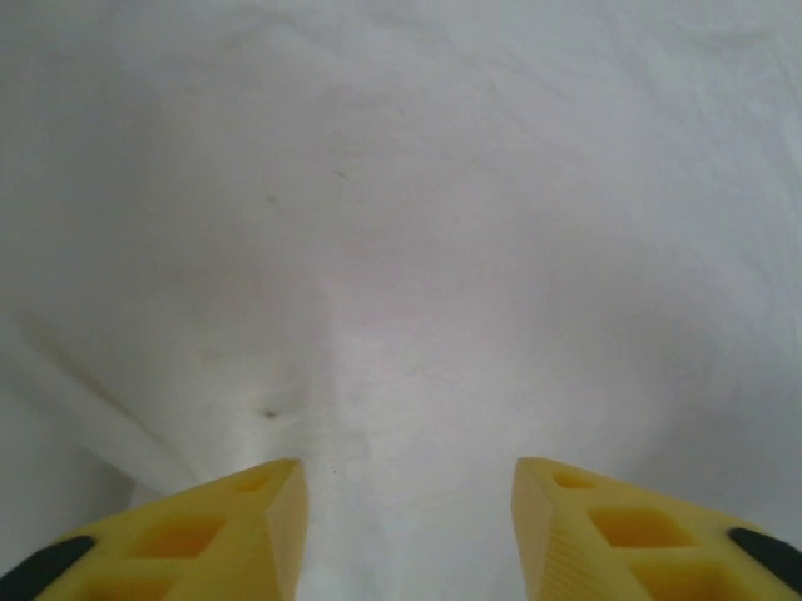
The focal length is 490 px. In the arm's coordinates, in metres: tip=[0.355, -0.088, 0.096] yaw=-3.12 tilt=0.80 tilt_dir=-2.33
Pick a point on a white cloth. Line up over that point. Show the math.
White cloth: at (414, 251)
Spot straight below the gripper: (268, 427)
Offset right in the picture: about 0.056 m
Offset up in the picture: about 0.062 m
Picture right, in the arm's axes = (cos(yaw), sin(yaw)) = (cos(-3.12), sin(-3.12)) = (-1.000, -0.022)
Picture up, in the arm's axes = (-sin(yaw), cos(yaw)) = (0.022, -1.000)
Move = offset right * picture right + offset up * picture up = 0.056 * (-1.000, -0.022) + 0.062 * (0.022, -1.000) = (-0.055, -0.063) m
New position = tip + move = (0.355, -0.088) + (-0.055, -0.063) = (0.300, -0.151) m
Length of the move = sqrt((-0.055)^2 + (-0.063)^2) = 0.084 m
Lined up before the move (within 0.02 m)? 0.084 >= 0.02, so no
